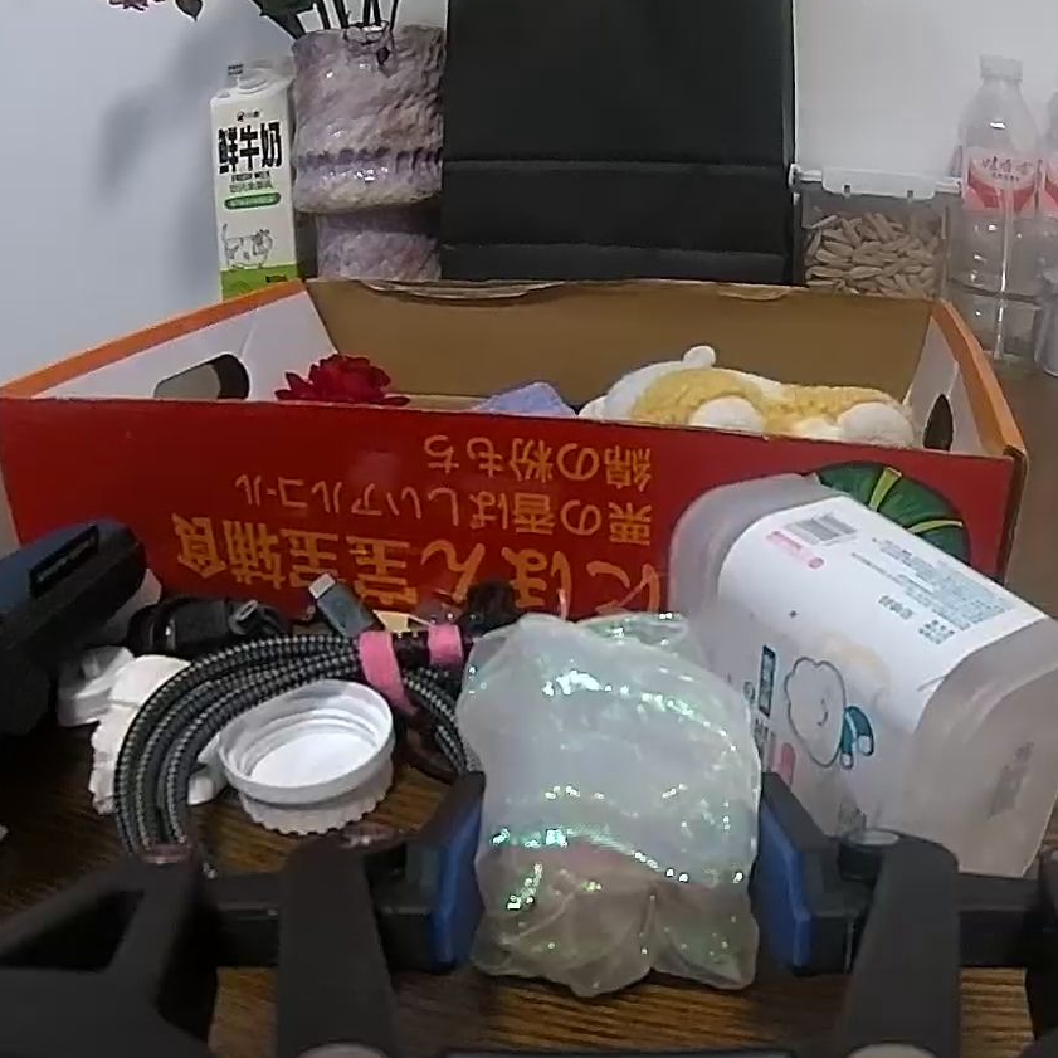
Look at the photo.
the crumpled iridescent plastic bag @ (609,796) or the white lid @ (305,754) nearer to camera the crumpled iridescent plastic bag
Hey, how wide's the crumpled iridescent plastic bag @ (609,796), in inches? 1.5 inches
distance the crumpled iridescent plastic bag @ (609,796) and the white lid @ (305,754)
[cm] 10.2 centimetres
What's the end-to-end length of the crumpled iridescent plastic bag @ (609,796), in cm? 5.8 centimetres
